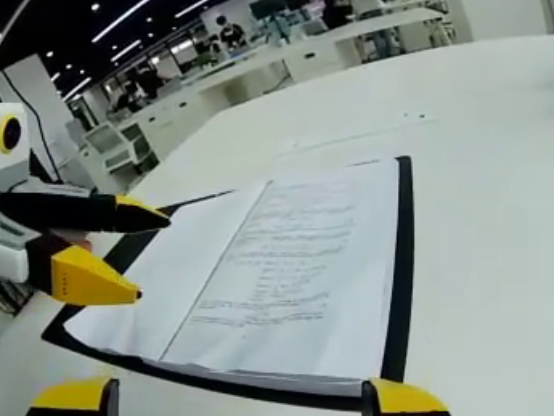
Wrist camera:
Operator: What is the Euclidean distance between point 146,130 and point 172,52? (in mm) Roughly is fine. Answer in JSON.
Robot: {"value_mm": 3234}
Operator: What is the Euclidean distance between point 461,365 and point 243,201? (in mm) Roughly is fine. Answer in JSON.
Robot: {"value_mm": 357}
Operator: What is the Euclidean distance between point 482,122 and point 232,87? (in mm) Roughly is fine. Answer in JSON.
Robot: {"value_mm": 3046}
Operator: Need depth of point 482,122 from the camera. (in mm) Roughly is fine. Answer in JSON.
Robot: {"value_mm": 415}
Operator: How far away from the viewer does point 172,52 sit? (in mm) Roughly is fine. Answer in JSON.
Robot: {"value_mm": 5343}
Operator: In this photo, does point 243,201 lie less than 190 mm from the point the shot was taken from? Answer in JSON.
Robot: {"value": false}
Operator: depth of point 146,130
(in mm) Roughly is fine. Answer in JSON.
Robot: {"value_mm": 2911}
